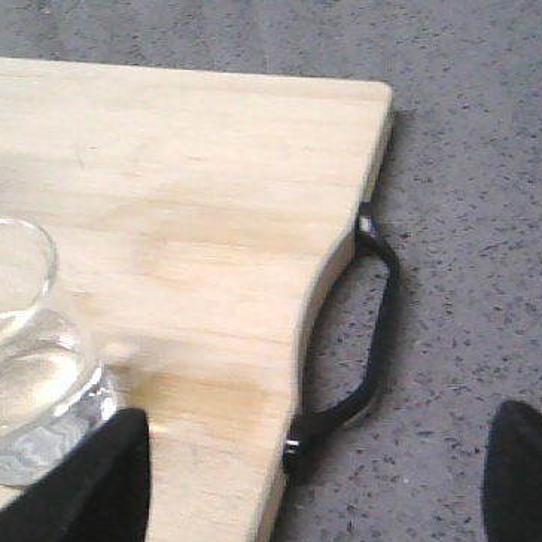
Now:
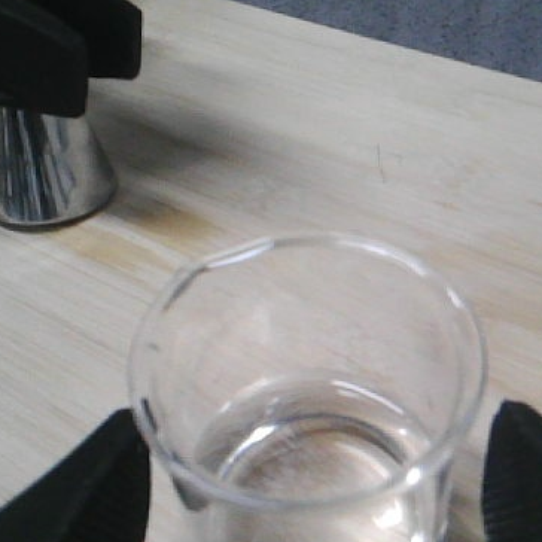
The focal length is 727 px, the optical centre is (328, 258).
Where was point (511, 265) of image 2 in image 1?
[175, 204]
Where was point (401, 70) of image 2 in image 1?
[91, 82]
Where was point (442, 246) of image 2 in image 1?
[128, 203]
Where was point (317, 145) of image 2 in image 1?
[30, 153]
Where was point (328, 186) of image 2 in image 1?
[41, 182]
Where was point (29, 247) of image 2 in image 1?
out of view
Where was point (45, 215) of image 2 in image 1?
out of view
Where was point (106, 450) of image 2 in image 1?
on the gripper
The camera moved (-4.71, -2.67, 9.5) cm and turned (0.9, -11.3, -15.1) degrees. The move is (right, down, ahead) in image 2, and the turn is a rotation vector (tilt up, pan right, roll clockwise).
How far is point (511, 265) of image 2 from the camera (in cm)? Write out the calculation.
Same point in image 1: (175, 204)
Lens distortion: small
Corrected for the turn = (175, 204) rotated by (-0.9, 11.3, 15.1) degrees = (336, 198)
Disparity in x = 336 − 511 = -175 px
Pixels from centre = 336 − 328 = 8 px
Depth = (focal length × move right − pixels from centre × move ahead) / disparity = (727 × (-4.71) − 8 × 9.5) / (-175) = (-3424.17 − 76) / (-175) = -3500.17 / (-175) = 20.0 cm
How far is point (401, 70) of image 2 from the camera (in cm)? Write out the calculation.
Same point in image 1: (91, 82)
Lens distortion: small
Corrected for the turn = (91, 82) rotated by (-0.9, 11.3, 15.1) degrees = (290, 65)
Disparity in x = 290 − 401 = -111 px
Pixels from centre = 290 − 328 = -38 px
Depth = (focal length × move right − pixels from centre × move ahead) / disparity = (727 × (-4.71) − (-38) × 9.5) / (-111) = (-3424.17 − (-361)) / (-111) = -3063.17 / (-111) = 27.6 cm
